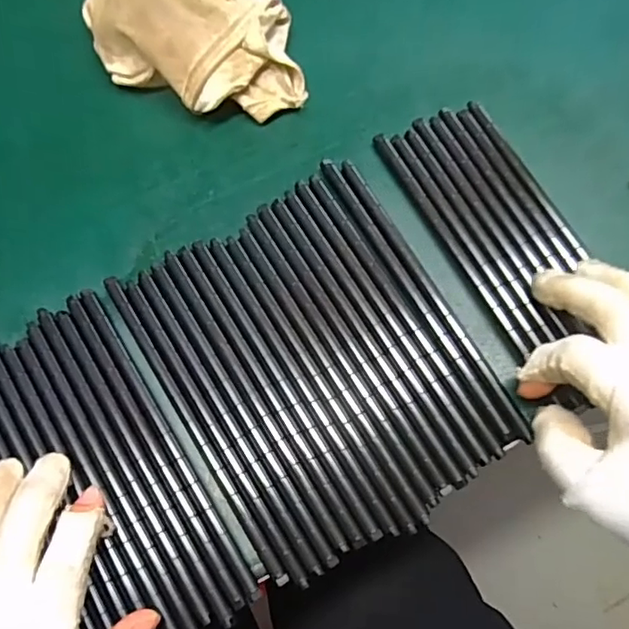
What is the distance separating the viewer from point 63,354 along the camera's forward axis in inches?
11.60

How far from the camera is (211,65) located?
1.081 feet

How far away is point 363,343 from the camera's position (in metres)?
0.294

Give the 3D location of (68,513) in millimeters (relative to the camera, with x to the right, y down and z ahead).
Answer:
(-109, 88, 252)

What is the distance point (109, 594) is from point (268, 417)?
0.108m

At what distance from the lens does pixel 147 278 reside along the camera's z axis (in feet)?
1.013

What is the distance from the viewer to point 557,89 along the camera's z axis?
1.164 ft

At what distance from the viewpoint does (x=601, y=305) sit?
0.259 meters

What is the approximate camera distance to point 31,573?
0.233 metres

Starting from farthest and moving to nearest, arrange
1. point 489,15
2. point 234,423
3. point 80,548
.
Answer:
point 489,15, point 234,423, point 80,548

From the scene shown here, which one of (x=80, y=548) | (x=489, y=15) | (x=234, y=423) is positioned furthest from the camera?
(x=489, y=15)

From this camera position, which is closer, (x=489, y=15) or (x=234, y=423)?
(x=234, y=423)

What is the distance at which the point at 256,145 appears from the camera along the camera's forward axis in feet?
1.119

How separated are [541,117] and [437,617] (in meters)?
0.337

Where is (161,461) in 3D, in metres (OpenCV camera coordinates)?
(-0.073, 0.070, 0.274)

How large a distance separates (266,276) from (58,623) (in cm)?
18.3

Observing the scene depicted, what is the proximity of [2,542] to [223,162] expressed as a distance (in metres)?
0.221

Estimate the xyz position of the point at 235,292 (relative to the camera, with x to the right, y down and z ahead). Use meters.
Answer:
(-0.041, -0.011, 0.306)

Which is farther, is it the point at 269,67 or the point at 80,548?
the point at 269,67

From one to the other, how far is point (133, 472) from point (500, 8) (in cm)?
33.9

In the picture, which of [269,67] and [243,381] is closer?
[243,381]

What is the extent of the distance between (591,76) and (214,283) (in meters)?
0.250

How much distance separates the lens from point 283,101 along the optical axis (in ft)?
1.125
